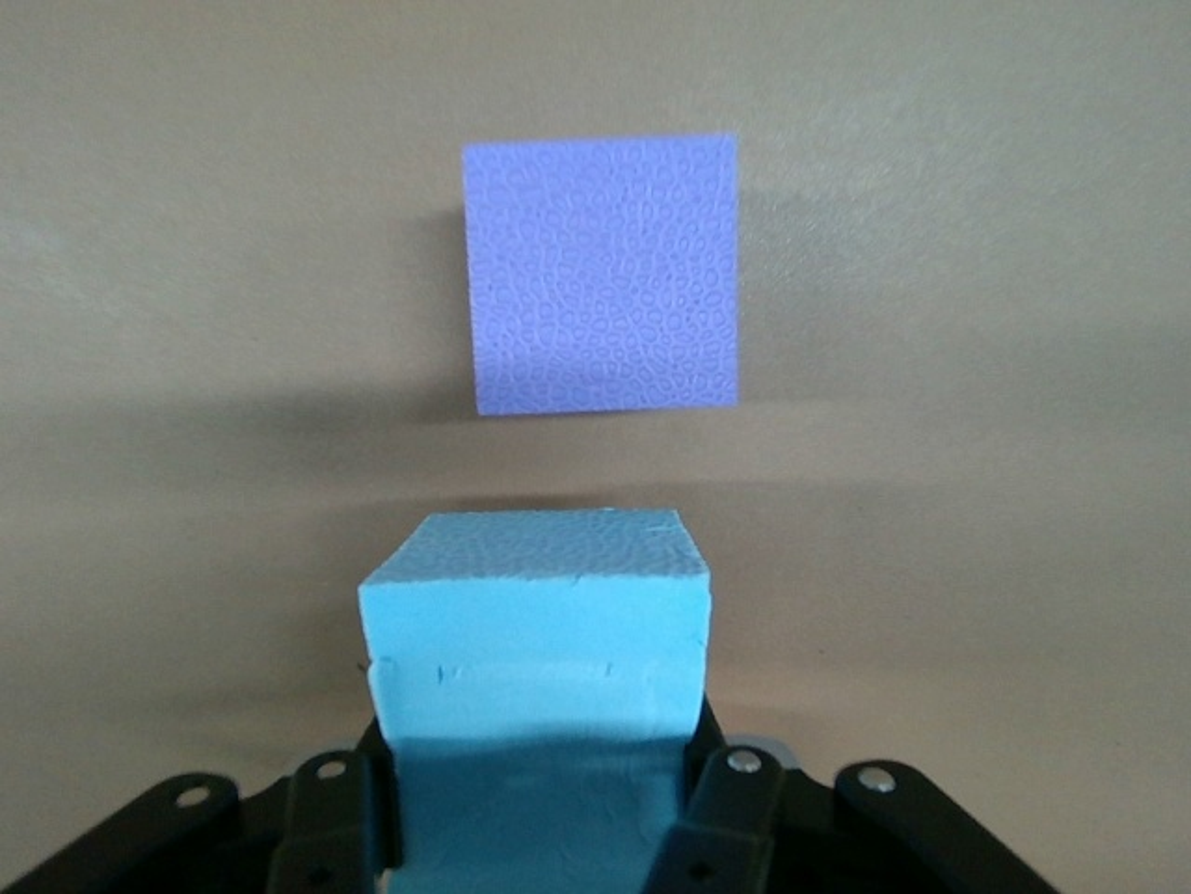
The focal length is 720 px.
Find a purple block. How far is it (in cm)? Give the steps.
Location: (602, 241)
Edges: (599, 141), (609, 411)
Span in pixels = sqrt((609 - 599)^2 + (411 - 141)^2) = 270 px
Actual span: about 5.4 cm
Distance from the camera = focal length * actual span / span in pixels = 720 * 5.4 / 270 = 14.4 cm
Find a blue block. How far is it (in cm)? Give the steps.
Location: (535, 637)
Edges: (374, 702), (700, 702)
Span in pixels = 700 - 374 = 326 px
Actual span: about 5.3 cm
Distance from the camera = focal length * actual span / span in pixels = 720 * 5.3 / 326 = 11.7 cm
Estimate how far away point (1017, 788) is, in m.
0.237
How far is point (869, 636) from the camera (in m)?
0.228
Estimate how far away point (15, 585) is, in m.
0.222
